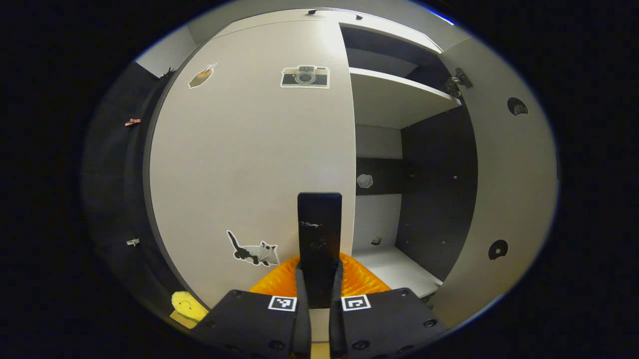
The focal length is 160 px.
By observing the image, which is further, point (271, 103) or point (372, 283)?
point (271, 103)

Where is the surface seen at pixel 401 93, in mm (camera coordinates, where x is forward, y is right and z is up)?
(214, 146, 177)

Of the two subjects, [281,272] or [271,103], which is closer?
[281,272]

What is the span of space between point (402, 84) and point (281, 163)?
232 millimetres

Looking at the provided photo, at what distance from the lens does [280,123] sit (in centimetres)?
13.3

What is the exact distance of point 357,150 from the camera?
430 millimetres

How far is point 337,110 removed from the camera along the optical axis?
0.13 meters

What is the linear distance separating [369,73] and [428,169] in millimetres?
285

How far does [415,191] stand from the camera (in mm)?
381

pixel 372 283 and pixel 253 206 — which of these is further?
pixel 253 206

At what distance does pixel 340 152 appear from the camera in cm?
13.7

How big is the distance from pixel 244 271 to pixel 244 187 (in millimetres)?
114

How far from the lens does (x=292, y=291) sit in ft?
0.25

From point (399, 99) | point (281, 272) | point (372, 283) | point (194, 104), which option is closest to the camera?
point (372, 283)

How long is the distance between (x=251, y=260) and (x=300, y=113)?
6.93 inches

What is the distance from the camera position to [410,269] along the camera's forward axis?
317mm

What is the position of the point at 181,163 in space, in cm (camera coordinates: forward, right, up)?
(12.7, -15.0, 2.3)

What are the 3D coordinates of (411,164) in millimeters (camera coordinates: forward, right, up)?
(398, 263, 55)

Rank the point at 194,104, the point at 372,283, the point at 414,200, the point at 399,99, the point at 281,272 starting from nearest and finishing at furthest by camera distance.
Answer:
1. the point at 372,283
2. the point at 281,272
3. the point at 194,104
4. the point at 399,99
5. the point at 414,200

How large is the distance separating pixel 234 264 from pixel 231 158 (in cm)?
13.2

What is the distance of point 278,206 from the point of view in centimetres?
13.8

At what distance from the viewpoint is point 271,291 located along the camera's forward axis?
7.3 cm

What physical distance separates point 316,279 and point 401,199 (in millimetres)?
439
